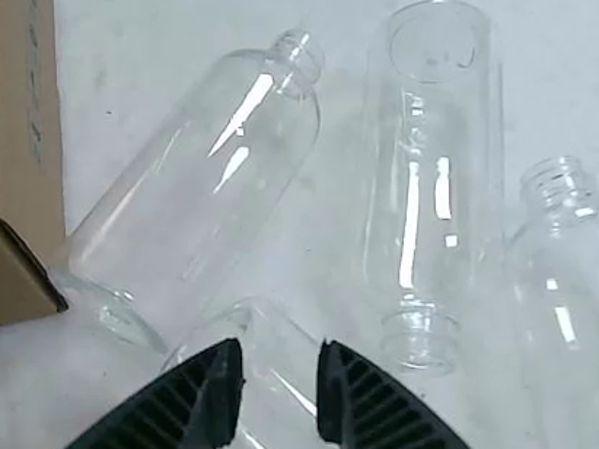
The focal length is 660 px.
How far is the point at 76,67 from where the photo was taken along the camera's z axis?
0.266 meters

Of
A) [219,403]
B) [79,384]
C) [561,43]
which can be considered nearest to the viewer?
[219,403]

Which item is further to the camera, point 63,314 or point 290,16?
point 290,16

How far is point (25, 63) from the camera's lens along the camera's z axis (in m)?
0.222

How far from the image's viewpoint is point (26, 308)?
195 millimetres

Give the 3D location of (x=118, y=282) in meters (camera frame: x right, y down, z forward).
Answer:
(-0.059, 0.019, 0.210)

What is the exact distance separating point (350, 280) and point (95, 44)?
0.149 metres

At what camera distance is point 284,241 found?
0.220 meters

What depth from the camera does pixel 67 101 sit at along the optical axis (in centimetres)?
25.6

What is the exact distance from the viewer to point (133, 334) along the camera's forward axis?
201 millimetres

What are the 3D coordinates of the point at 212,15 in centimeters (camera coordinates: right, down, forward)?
(-3.7, -8.8, 28.4)

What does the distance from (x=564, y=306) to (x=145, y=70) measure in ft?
0.583

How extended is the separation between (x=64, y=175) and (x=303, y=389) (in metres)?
0.118

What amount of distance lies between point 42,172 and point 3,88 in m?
0.030

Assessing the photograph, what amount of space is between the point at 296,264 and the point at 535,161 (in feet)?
0.309

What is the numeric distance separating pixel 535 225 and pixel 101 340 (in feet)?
0.479

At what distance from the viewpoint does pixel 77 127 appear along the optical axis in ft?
0.814

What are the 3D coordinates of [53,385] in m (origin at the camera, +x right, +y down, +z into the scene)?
(-0.073, 0.048, 0.191)

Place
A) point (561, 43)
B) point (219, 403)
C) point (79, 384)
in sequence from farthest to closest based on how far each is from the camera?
point (561, 43) → point (79, 384) → point (219, 403)

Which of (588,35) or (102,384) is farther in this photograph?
(588,35)

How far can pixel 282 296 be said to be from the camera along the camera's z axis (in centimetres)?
20.8

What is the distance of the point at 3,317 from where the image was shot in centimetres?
19.7
